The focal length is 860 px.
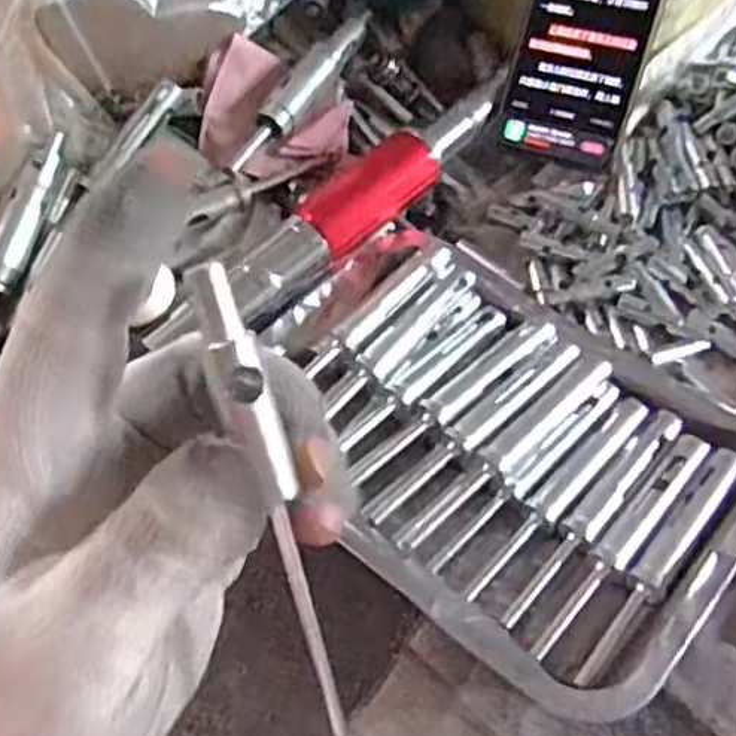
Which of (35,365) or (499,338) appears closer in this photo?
(35,365)

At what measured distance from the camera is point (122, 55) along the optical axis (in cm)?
52.7

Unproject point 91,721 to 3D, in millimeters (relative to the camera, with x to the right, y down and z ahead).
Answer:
(-53, 68, 165)

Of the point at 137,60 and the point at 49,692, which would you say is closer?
the point at 49,692

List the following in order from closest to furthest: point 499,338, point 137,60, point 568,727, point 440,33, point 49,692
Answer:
point 49,692 < point 568,727 < point 499,338 < point 137,60 < point 440,33

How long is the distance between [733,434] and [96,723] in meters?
0.36

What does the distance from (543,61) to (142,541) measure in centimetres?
43.9

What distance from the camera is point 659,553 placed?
0.40 meters

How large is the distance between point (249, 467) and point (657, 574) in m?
0.29

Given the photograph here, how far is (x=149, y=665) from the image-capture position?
0.568 feet

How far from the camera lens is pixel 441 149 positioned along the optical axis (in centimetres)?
51.7

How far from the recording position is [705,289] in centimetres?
49.7

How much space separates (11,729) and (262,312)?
0.33m

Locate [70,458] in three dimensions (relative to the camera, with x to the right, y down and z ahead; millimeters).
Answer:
(-62, 19, 181)

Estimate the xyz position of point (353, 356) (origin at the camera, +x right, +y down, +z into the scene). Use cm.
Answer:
(-0.7, -0.6, 45.3)

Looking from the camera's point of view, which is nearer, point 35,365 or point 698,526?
point 35,365

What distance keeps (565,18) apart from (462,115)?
0.265 feet

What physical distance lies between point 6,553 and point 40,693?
29 mm

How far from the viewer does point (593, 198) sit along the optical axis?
0.51 metres

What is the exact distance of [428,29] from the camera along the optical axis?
24.01 inches

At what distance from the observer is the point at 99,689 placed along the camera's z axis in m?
0.16

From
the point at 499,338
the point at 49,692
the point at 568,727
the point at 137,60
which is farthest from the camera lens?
the point at 137,60

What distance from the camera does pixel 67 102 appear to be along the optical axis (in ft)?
1.70
